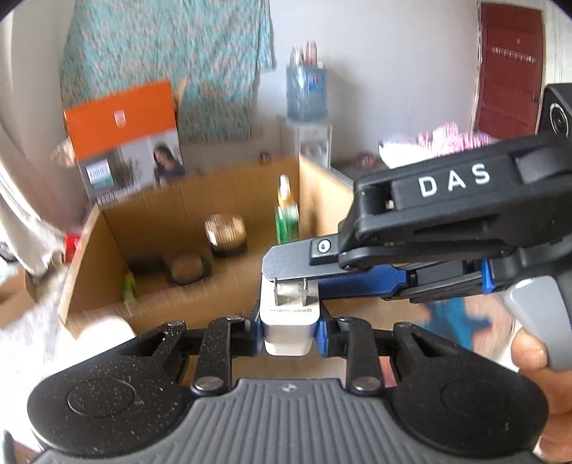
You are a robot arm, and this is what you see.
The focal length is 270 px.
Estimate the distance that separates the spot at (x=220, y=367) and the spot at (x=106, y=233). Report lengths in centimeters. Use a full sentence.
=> Taking depth into account, the spot at (x=220, y=367) and the spot at (x=106, y=233) are 33.8 centimeters apart.
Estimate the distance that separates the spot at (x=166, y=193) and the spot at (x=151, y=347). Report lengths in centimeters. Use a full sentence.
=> Taking depth into account, the spot at (x=166, y=193) and the spot at (x=151, y=347) are 31.5 centimeters apart.
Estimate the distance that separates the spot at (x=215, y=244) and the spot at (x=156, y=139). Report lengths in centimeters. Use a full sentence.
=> Taking depth into account, the spot at (x=215, y=244) and the spot at (x=156, y=139) are 80.9 centimeters apart.
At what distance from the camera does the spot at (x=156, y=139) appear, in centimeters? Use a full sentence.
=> The spot at (x=156, y=139) sits 91.6 centimeters from the camera.
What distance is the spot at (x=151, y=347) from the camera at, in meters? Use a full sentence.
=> The camera is separated from the spot at (x=151, y=347) by 0.080 meters.
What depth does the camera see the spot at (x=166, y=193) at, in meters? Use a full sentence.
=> In camera coordinates, the spot at (x=166, y=193) has a depth of 0.348 meters.
